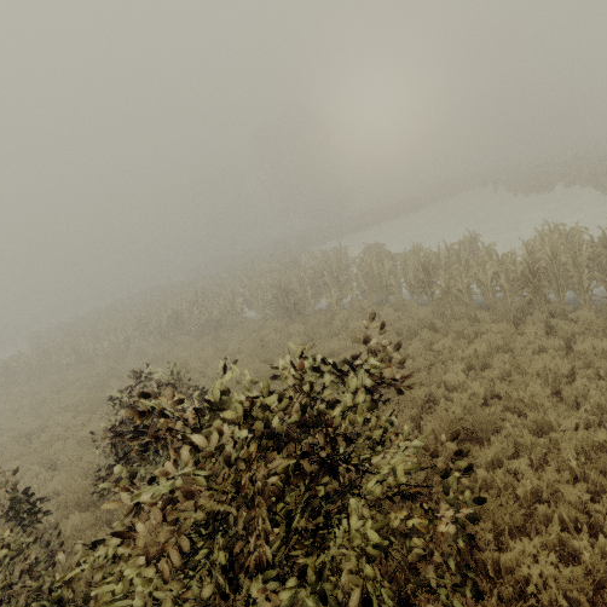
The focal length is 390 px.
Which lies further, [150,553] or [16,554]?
[16,554]

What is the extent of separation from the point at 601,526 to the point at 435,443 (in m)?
2.49

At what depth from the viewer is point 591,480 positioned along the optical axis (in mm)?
5277

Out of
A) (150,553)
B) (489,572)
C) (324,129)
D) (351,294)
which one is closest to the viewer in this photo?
(150,553)

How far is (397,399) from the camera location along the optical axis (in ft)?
27.1

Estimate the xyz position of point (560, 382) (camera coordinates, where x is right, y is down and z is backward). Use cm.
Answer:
(515, 157, -764)

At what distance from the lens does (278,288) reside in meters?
19.0

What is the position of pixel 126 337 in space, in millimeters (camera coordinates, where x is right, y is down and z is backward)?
(-10441, 1988, -23331)

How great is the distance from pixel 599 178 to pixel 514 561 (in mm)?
26366

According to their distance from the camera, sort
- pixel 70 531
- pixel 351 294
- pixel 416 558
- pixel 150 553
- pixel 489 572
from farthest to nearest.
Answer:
pixel 351 294, pixel 70 531, pixel 489 572, pixel 416 558, pixel 150 553

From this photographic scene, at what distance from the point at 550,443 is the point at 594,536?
68.5 inches

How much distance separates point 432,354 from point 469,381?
244 centimetres

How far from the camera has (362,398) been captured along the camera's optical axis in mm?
3726

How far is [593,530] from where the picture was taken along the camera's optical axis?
4.85 m

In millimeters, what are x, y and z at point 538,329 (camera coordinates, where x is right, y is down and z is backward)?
(5680, 612, -9176)

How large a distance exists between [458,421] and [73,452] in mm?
10008

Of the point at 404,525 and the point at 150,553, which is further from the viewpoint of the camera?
the point at 404,525

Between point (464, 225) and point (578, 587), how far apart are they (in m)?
27.5

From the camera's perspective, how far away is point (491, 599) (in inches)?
179

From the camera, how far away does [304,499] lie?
11.4 ft

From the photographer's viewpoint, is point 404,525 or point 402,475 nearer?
point 402,475

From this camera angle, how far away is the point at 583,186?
25947mm
